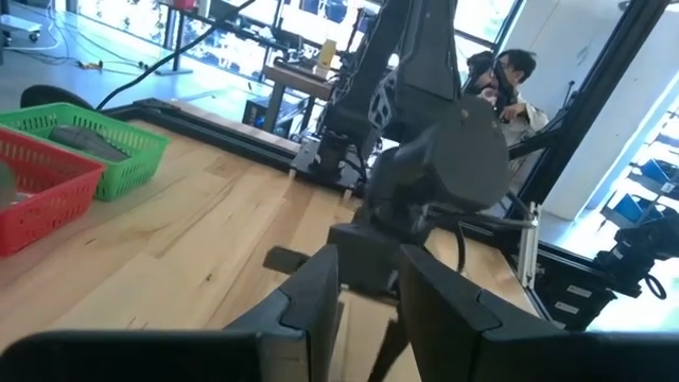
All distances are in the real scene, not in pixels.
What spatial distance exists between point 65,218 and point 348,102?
0.40 meters

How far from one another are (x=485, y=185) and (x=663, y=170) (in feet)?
14.46

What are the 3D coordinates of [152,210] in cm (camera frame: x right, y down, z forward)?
(-22.4, 1.9, 40.5)

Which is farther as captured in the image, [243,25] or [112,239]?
[243,25]

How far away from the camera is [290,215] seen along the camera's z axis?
1.649ft

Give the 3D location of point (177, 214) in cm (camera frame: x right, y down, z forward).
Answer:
(-19.9, 2.5, 41.5)

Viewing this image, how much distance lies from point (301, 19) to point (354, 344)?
12.620 ft

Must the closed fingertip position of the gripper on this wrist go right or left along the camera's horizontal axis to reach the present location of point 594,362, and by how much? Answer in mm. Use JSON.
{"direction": "right", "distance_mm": 17}

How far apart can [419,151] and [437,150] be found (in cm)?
1.6

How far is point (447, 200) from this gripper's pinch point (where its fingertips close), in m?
0.13

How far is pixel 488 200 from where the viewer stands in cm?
22.3

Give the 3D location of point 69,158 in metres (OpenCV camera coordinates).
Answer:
(-0.281, -0.037, 0.351)

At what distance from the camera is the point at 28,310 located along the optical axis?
9.89 inches

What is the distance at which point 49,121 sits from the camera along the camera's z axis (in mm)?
429

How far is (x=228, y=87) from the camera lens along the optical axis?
396.6 centimetres

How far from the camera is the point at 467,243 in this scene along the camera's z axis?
623mm

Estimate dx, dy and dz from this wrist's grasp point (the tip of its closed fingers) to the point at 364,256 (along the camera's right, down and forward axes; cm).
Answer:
(0.5, 2.3, 12.4)

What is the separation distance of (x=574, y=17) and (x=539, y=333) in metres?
4.39

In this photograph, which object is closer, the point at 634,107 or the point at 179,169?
the point at 179,169

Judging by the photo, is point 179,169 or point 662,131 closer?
point 179,169

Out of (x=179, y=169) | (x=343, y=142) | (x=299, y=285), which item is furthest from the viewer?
(x=343, y=142)

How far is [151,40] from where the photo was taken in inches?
166.77

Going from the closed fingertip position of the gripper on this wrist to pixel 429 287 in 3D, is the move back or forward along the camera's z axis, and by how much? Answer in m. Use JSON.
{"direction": "back", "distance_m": 0.031}

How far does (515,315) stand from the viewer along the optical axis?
0.06m

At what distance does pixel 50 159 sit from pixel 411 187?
14.53 inches

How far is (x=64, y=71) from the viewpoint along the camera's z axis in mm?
3131

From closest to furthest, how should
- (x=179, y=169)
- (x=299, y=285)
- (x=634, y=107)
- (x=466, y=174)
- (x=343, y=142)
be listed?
1. (x=299, y=285)
2. (x=466, y=174)
3. (x=179, y=169)
4. (x=343, y=142)
5. (x=634, y=107)
